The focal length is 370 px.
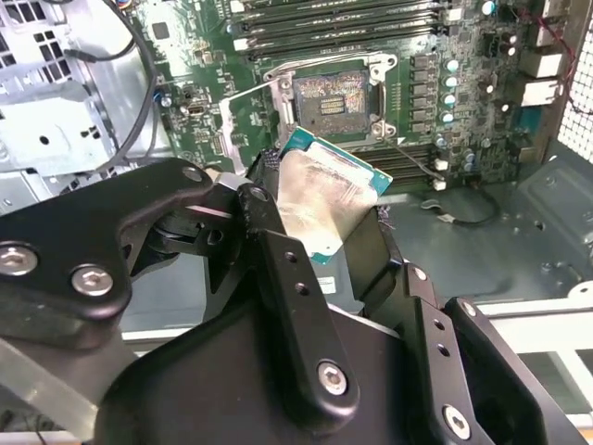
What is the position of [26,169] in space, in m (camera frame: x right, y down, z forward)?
(-0.183, -0.035, 0.249)

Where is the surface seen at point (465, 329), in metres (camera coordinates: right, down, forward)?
(0.049, 0.031, 0.104)

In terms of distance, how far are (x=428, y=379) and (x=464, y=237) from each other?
0.793 feet

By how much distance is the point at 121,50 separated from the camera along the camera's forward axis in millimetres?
287

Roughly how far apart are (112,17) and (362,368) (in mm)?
313

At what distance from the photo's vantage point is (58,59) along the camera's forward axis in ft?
0.92

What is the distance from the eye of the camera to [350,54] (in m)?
0.28

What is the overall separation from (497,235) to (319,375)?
0.882 ft

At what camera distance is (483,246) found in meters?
0.28

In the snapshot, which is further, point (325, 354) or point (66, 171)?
point (66, 171)

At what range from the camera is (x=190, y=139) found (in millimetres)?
318

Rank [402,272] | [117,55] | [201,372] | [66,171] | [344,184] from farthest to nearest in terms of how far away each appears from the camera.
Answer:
[117,55]
[66,171]
[344,184]
[402,272]
[201,372]

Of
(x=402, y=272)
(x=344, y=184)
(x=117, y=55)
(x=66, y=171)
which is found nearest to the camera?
(x=402, y=272)

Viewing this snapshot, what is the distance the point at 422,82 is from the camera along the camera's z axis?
28.5 cm

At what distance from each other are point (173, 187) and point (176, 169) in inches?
0.41

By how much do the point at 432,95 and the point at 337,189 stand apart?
0.638 feet

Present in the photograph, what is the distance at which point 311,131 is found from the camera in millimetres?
306

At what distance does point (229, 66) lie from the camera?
0.28 m

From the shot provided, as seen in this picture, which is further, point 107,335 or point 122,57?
point 122,57

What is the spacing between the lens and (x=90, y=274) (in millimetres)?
61

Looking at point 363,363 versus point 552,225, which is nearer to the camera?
point 363,363

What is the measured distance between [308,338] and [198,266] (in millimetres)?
245

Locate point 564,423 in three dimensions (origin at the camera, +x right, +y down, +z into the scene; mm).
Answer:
(61, 46, 82)
